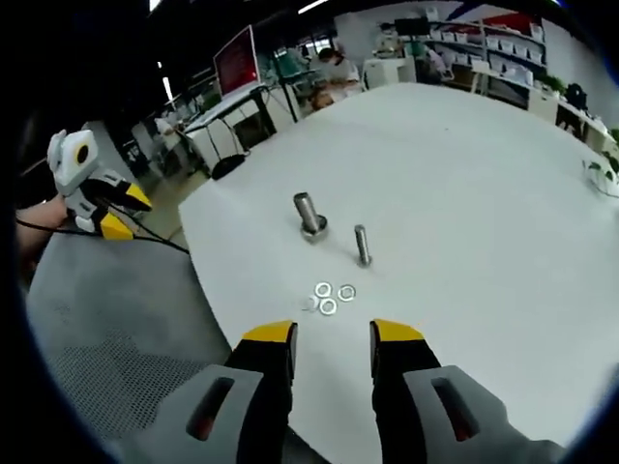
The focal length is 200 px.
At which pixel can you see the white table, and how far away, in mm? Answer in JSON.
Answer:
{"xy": [463, 174], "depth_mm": 277}

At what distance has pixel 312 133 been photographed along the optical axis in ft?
1.723

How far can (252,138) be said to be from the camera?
2007mm

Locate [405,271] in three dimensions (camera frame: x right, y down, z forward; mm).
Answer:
(87, 42, 206)

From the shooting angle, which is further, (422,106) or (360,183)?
(422,106)

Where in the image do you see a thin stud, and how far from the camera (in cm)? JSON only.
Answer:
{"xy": [362, 244], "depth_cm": 19.7}

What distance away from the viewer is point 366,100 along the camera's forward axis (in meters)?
0.674

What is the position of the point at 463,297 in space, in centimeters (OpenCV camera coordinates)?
(14.2, 6.6, 16.6)

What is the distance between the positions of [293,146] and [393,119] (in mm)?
283

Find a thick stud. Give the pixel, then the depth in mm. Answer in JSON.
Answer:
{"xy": [308, 214], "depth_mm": 238}

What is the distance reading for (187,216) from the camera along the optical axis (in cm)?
43.4

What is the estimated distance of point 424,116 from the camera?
46.4 centimetres

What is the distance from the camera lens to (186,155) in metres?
2.984

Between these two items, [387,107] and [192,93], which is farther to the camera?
[192,93]

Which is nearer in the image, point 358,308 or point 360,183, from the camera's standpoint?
point 358,308

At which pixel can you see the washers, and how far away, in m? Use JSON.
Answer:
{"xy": [324, 293], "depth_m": 0.215}

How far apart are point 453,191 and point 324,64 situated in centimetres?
229.8

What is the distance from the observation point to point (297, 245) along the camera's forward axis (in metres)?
0.272

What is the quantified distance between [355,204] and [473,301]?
204 mm

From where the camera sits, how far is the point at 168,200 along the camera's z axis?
2.739 m

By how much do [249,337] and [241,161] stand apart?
1.795ft
